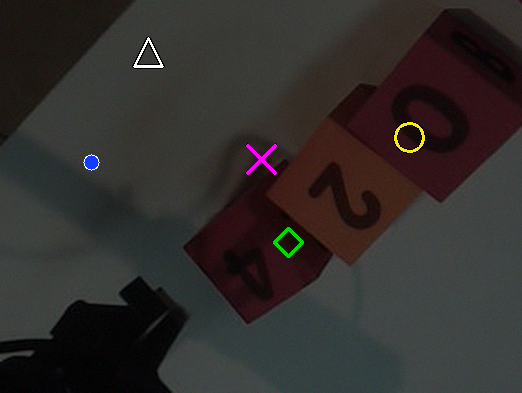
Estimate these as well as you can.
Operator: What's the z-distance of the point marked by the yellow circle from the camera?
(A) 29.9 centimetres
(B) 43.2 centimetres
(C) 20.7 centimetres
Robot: (A)
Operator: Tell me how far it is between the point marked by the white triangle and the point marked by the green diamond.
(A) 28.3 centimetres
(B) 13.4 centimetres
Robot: (B)
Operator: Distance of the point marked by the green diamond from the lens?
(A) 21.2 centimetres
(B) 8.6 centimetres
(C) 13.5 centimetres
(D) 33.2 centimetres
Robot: (D)
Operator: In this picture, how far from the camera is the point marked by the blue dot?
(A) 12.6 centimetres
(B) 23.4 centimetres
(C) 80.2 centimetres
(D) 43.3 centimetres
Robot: (D)
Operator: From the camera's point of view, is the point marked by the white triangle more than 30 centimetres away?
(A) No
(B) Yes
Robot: (B)
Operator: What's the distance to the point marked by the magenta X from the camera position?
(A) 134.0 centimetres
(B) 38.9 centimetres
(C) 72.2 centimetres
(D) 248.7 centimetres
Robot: (B)
